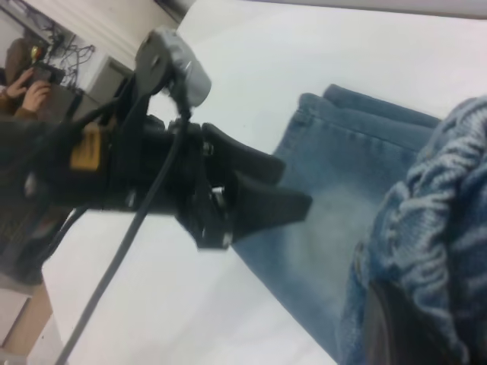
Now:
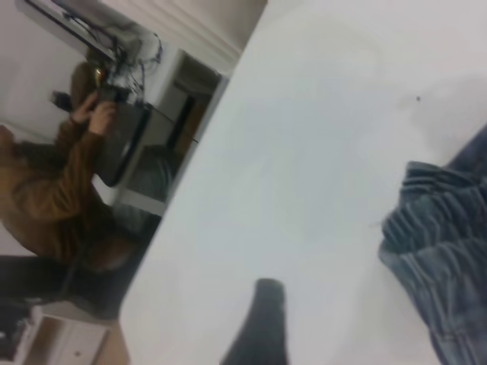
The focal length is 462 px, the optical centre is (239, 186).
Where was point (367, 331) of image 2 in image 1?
[201, 264]
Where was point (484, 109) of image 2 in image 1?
[272, 143]
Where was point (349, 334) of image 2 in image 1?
[192, 266]
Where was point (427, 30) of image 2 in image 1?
[258, 88]
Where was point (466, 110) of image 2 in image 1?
[265, 142]
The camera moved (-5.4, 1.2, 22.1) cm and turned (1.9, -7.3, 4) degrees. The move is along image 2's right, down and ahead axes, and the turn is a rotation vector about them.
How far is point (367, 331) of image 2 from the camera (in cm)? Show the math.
Match in image 1: (201, 264)
Lens distortion: small
Corrected for the turn = (201, 264) rotated by (-1.9, 7.3, -4) degrees = (266, 280)
Parallax in x = 266 - 367 = -101 px
Pixels from centre = 266 - 239 = 27 px
Depth = (focal length * move right - pixels from centre * move ahead) / parallax = (462 * (-5.4) - 27 * 22.1) / (-101) = (-2494.8 - 596.7) / (-101) = -3091.5 / (-101) = 30.6 cm
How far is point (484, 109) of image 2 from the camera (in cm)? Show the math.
Match in image 1: (272, 143)
Lens distortion: small
Corrected for the turn = (272, 143) rotated by (-1.9, 7.3, -4) degrees = (329, 154)
Parallax in x = 329 - 484 = -155 px
Pixels from centre = 329 - 239 = 90 px
Depth = (focal length * move right - pixels from centre * move ahead) / parallax = (462 * (-5.4) - 90 * 22.1) / (-155) = (-2494.8 - 1989) / (-155) = -4483.8 / (-155) = 28.9 cm
